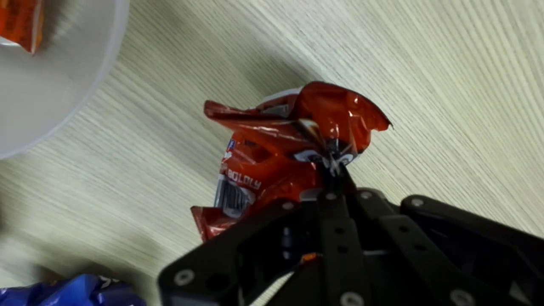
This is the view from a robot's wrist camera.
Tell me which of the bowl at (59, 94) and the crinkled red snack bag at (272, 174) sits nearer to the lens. crinkled red snack bag
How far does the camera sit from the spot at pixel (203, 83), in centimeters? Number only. 23.6
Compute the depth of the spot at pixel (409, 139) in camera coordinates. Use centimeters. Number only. 28.0
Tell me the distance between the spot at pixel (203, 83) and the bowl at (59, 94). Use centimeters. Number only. 9.1
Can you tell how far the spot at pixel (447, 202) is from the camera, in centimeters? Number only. 31.8
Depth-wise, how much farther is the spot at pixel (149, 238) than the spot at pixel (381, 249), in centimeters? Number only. 19.3
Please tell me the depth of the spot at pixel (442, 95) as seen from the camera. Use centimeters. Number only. 26.5
